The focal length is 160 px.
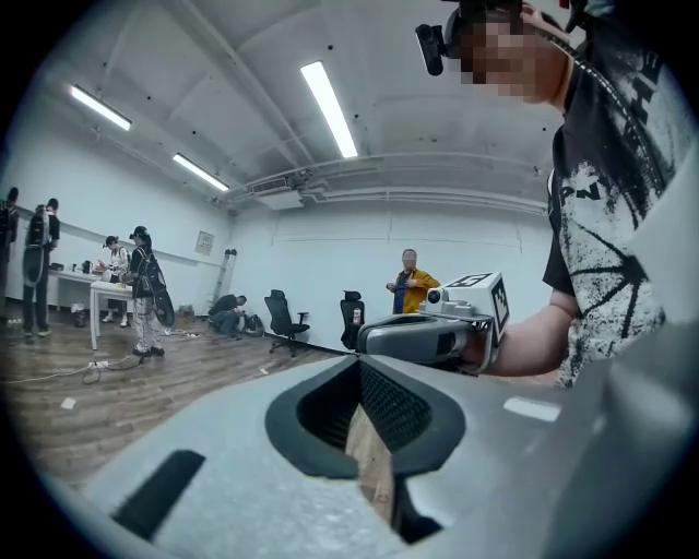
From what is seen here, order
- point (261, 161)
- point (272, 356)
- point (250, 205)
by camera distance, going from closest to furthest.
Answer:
point (272, 356) < point (261, 161) < point (250, 205)

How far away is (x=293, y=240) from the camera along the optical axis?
334.1 centimetres

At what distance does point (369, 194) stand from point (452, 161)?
154.9cm

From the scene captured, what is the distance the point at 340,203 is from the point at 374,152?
3.883 ft

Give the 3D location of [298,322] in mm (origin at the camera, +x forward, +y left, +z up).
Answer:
(3035, 1099, -880)

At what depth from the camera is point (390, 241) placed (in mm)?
2838

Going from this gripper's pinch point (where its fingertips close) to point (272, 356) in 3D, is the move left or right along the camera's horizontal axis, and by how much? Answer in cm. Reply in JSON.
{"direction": "left", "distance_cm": 129.5}

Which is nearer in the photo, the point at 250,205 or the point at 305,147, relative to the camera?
the point at 305,147

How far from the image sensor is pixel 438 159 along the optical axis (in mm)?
2249

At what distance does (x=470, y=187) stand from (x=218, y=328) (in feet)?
18.401

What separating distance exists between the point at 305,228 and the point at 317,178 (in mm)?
1053

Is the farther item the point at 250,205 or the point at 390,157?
the point at 250,205

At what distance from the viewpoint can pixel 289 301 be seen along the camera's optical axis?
3.139 metres

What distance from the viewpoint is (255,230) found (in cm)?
368.9

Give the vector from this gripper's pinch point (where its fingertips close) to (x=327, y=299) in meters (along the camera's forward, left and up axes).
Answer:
(2.850, 0.526, -0.357)

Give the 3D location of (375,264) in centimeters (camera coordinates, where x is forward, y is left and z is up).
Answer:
(283.9, -34.0, 21.7)

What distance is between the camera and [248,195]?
10.108ft

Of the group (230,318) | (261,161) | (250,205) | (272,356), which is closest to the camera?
(272,356)

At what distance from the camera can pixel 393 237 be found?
2.836 meters

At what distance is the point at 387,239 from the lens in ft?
9.369

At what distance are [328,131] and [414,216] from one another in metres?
2.040

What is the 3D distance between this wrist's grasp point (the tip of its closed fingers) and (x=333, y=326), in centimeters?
290.1

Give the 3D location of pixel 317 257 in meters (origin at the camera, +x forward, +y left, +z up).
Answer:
(3.137, 0.742, 0.392)

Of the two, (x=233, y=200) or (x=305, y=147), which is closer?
(x=305, y=147)

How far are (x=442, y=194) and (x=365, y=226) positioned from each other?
143.7cm

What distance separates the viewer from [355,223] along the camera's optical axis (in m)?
3.055

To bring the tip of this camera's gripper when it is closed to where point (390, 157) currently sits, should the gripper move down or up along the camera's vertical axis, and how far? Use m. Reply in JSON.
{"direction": "up", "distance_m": 2.078}
